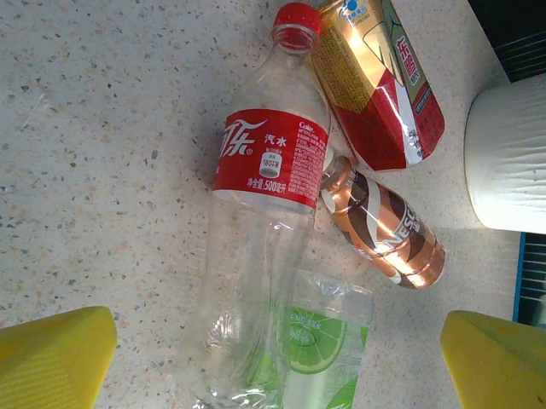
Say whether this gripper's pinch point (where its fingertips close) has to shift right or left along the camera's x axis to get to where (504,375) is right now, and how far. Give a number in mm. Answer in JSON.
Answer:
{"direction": "right", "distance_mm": 47}

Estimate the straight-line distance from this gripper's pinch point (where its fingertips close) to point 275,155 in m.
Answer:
0.097

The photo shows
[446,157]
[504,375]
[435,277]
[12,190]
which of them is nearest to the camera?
[504,375]

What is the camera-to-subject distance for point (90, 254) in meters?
0.165

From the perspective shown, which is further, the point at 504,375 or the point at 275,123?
the point at 275,123

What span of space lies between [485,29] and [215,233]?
581 millimetres

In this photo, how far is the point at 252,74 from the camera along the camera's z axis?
0.747ft

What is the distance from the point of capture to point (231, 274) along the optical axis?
19.9 centimetres

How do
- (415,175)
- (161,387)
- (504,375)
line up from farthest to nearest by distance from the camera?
(415,175) → (161,387) → (504,375)

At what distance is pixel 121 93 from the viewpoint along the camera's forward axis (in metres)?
0.175

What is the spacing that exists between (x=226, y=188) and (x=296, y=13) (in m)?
0.117

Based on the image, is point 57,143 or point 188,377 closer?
point 57,143

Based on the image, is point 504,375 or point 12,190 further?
point 12,190

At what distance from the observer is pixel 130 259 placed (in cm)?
17.7

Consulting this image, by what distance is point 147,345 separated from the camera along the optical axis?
18.3cm

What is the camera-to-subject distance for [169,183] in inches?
7.54

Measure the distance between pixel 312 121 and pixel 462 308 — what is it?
1.369 ft

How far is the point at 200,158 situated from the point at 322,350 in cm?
13.7

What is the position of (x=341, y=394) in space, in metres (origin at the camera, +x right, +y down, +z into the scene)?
(0.042, 0.117, 0.201)

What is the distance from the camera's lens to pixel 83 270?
163 mm

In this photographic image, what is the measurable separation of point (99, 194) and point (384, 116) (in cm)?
19.5

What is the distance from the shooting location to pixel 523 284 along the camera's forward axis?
2.195ft

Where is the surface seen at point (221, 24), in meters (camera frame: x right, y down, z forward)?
(-0.033, -0.117, 0.214)

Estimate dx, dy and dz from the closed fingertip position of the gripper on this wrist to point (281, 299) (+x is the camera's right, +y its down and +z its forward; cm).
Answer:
(0.3, 2.0, 9.5)

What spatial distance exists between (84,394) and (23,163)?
0.376ft

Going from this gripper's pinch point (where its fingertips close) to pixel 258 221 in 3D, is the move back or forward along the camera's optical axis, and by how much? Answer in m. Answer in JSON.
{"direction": "forward", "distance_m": 0.089}

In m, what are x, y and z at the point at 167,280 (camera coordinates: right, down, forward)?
(-0.061, 0.044, 0.191)
